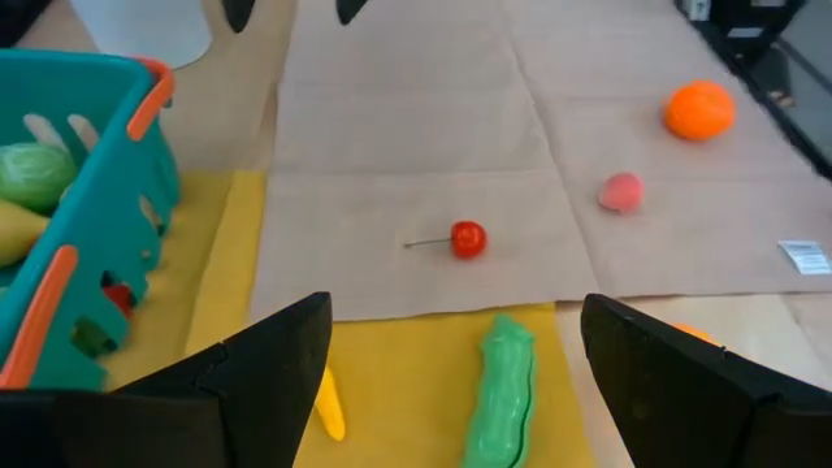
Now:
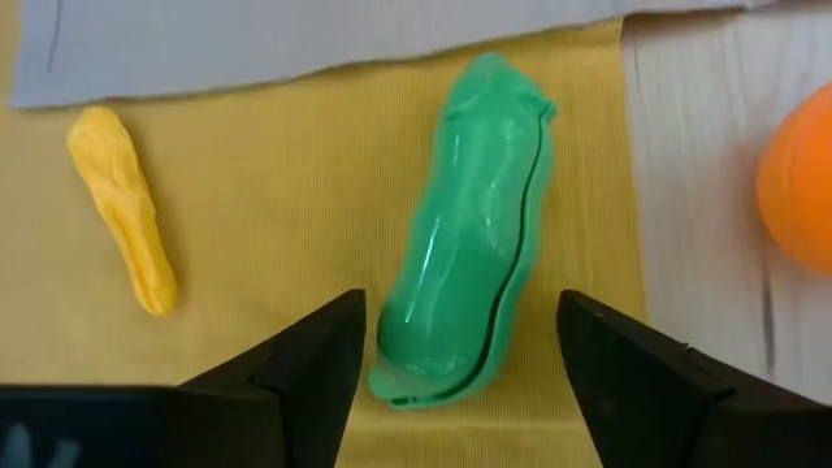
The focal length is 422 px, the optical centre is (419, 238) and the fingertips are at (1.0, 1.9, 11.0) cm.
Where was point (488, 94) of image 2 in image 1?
[509, 333]
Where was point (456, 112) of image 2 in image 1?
[497, 341]
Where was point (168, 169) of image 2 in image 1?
[338, 360]
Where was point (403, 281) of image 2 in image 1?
[475, 424]
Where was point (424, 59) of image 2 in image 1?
[470, 312]
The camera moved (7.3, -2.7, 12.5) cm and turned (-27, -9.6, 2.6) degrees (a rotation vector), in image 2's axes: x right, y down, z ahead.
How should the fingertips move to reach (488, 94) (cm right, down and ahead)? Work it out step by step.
In image 1: (509, 333)
Lens distortion: small
Corrected for the turn = (509, 333) rotated by (27, 9.6, -2.6) degrees = (589, 123)
Shift in x = 589 - 488 = 101 px
Pixels from centre = 589 - 419 = 170 px
Depth = (focal length × move right - pixels from centre × move ahead) / shift = (422 × 7.3 - 170 × 12.5) / 101 = (3080.6 - 2125) / 101 = 955.6 / 101 = 9.5 cm
Right of the camera = (x - centre x) × depth / focal length = (488 - 419) × 9.5 / 422 = 1.6 cm
Down from the camera = (y - centre y) × depth / focal length = (94 - 238) × 9.5 / 422 = -3.2 cm
Offset = (right, down, depth) - fingertips = (1.6, -3.2, 9.5) - (1.0, 1.9, 11.0) = (0.6, -5.1, -1.5) cm
Between the fingers? no
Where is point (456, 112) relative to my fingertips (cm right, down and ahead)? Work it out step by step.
In image 1: (497, 341)
Lens distortion: small
Corrected for the turn = (497, 341) rotated by (27, 9.6, -2.6) degrees = (575, 132)
Shift in x = 575 - 456 = 119 px
Pixels from centre = 575 - 419 = 156 px
Depth = (focal length × move right - pixels from centre × move ahead) / shift = (422 × 7.3 - 156 × 12.5) / 119 = (3080.6 - 1950) / 119 = 1130.6 / 119 = 9.5 cm
Right of the camera = (x - centre x) × depth / focal length = (456 - 419) × 9.5 / 422 = 0.8 cm
Down from the camera = (y - centre y) × depth / focal length = (112 - 238) × 9.5 / 422 = -2.8 cm
Offset = (right, down, depth) - fingertips = (0.8, -2.8, 9.5) - (1.0, 1.9, 11.0) = (-0.2, -4.7, -1.5) cm
Between the fingers? no
